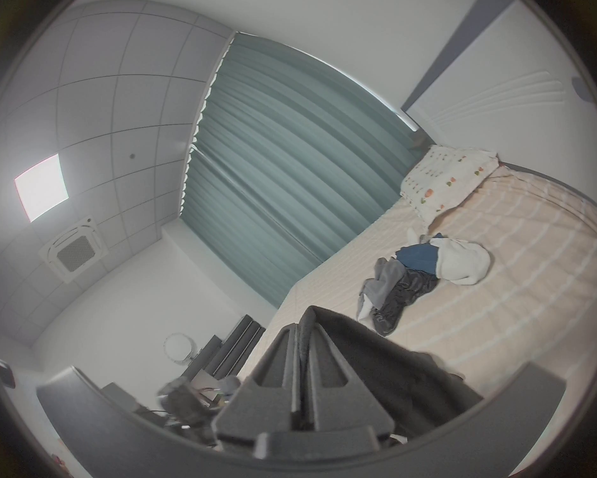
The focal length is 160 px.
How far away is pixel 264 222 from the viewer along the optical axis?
2186 millimetres

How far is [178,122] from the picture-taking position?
1555mm

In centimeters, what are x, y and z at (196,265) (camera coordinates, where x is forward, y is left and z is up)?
(271.3, 189.1, -49.8)

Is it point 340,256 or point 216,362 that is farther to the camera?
point 216,362

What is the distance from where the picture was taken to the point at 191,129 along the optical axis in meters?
1.818

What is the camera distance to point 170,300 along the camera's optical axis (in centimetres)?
239.4

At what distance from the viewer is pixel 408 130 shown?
110.6 cm

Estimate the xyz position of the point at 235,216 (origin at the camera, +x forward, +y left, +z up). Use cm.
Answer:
(234.5, 94.5, 33.9)

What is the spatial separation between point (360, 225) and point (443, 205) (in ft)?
3.850

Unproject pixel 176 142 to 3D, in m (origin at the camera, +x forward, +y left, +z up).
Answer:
(1.777, 1.715, 1.357)

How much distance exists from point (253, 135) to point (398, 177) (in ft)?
5.231

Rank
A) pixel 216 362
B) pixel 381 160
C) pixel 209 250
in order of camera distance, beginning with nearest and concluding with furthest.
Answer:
pixel 381 160
pixel 216 362
pixel 209 250

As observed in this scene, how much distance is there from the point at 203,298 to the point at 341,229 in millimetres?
2756

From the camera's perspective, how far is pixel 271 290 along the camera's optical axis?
2.890m

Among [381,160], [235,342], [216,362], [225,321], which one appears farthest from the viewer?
[225,321]

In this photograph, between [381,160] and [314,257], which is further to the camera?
[314,257]

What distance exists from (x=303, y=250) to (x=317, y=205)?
0.647 meters

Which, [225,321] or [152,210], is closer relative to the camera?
[152,210]

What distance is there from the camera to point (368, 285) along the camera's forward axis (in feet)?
1.656

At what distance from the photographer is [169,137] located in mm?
1607

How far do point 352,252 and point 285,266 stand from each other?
4.562 feet

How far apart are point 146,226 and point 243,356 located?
2.833 metres

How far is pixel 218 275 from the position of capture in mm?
2864
